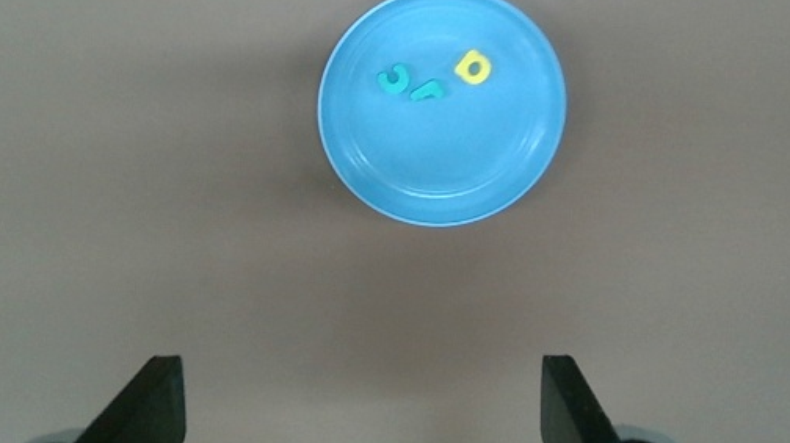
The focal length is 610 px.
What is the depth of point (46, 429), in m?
0.582
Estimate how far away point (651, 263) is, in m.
0.556
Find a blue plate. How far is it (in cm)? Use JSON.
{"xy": [441, 94], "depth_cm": 49.2}
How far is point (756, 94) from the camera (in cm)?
51.4
